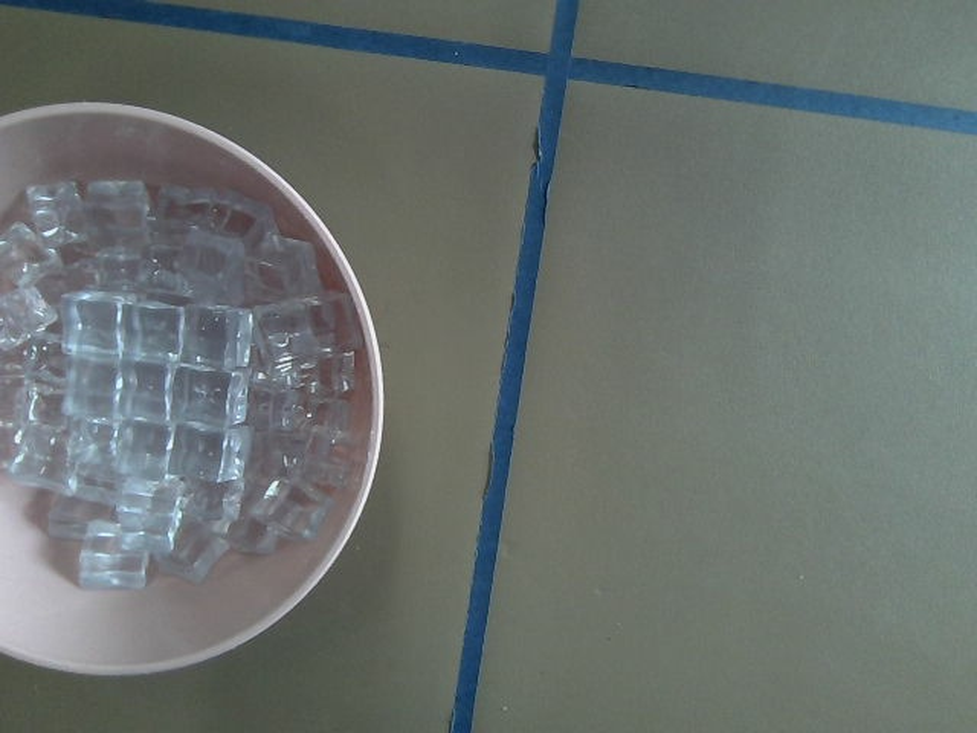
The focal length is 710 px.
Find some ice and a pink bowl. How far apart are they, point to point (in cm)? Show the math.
Ice: pixel (113, 561), depth ~ 29.5 cm
Pink bowl: pixel (171, 625), depth ~ 28.0 cm
Gap in the image plane ~ 3.8 cm
Depth gap = 29.5 - 28.0 = 1.5 cm
Straight-line distance = sqrt(gap in the image plane**2 + depth gap**2) = sqrt(3.8**2 + 1.5**2) = 4.1 cm
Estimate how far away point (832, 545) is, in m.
0.340
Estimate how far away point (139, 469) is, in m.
0.291
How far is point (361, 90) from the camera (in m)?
0.329
